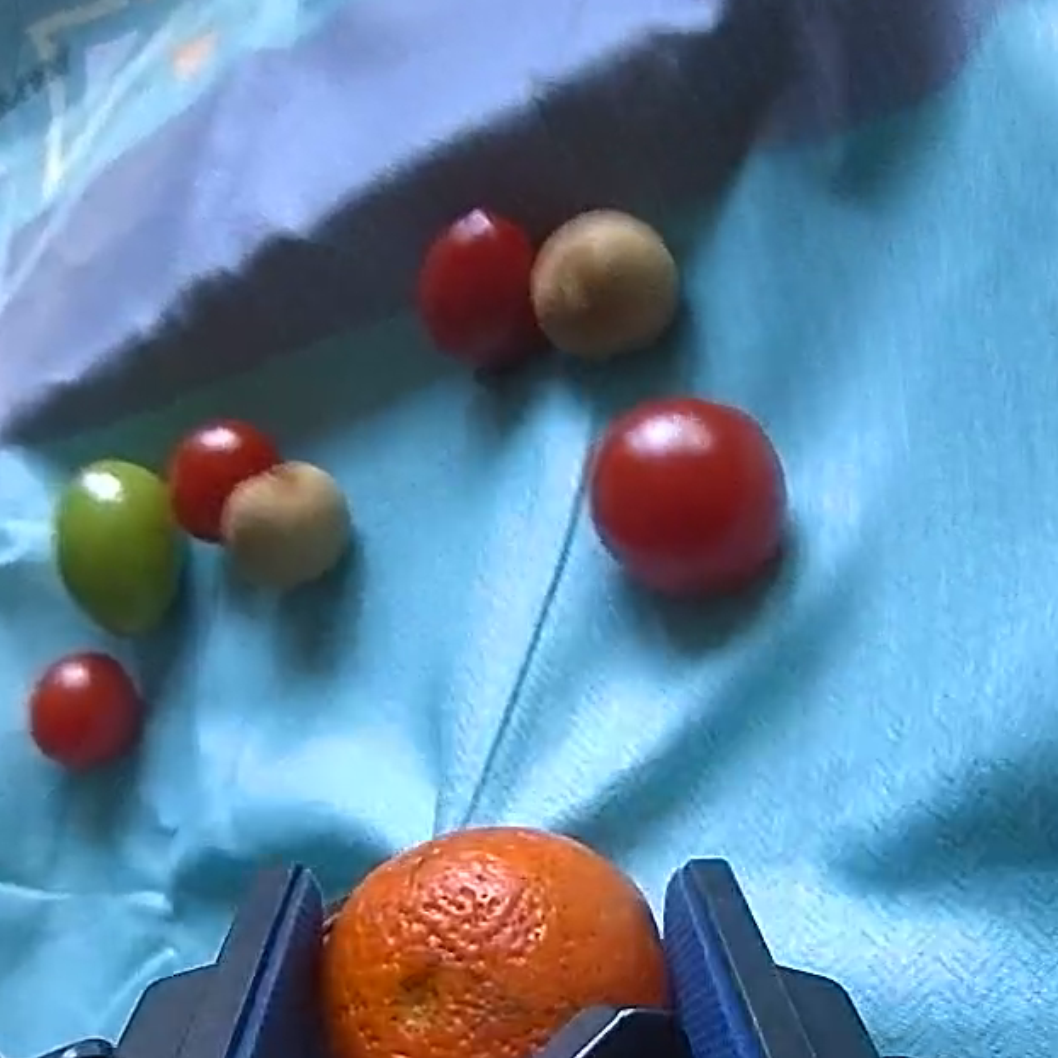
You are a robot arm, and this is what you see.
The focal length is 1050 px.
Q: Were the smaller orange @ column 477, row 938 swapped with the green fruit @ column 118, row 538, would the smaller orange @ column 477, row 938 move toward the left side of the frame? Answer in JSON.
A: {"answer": "yes"}
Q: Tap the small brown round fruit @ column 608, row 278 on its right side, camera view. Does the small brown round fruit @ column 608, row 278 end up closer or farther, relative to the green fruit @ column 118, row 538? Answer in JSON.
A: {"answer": "closer"}
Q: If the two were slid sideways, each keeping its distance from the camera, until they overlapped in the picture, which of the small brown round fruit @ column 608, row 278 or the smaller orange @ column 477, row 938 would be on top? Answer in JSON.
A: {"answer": "the smaller orange"}
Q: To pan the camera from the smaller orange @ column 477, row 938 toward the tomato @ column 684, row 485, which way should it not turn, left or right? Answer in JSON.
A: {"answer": "left"}
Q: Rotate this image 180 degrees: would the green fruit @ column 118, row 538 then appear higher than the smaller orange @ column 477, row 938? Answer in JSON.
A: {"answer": "no"}
